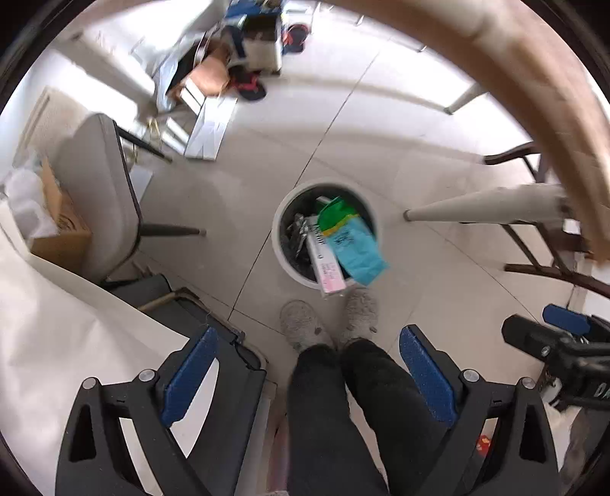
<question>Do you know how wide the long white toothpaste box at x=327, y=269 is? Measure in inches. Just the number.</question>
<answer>1.8</answer>
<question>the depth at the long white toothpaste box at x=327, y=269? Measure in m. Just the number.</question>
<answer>0.442</answer>
